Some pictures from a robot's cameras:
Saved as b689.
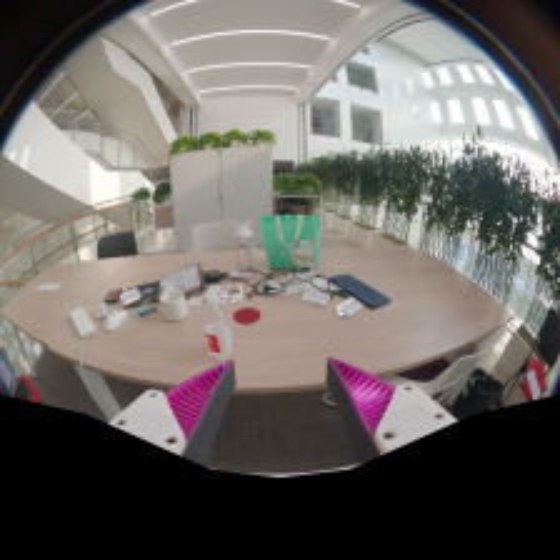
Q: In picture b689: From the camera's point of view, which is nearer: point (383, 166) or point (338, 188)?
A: Point (383, 166).
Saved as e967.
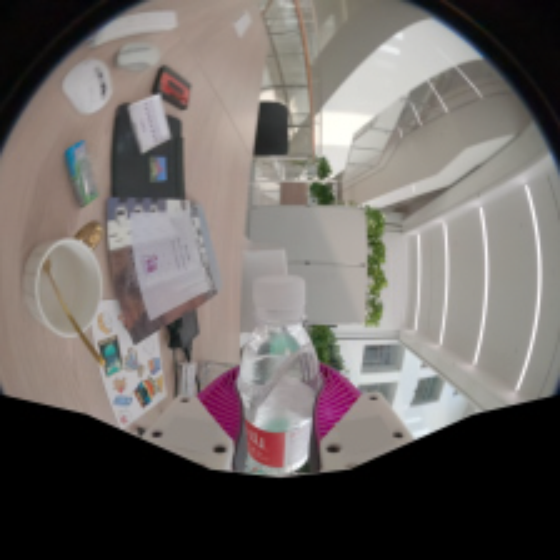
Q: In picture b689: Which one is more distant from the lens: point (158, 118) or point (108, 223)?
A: Point (158, 118).
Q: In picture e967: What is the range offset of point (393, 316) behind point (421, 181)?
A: Around 3.32 m.
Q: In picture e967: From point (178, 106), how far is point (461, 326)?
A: Around 6.09 m.
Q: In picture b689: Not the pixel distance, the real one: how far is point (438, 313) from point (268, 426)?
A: Around 1.14 m.
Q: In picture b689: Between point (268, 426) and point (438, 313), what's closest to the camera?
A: Point (438, 313).
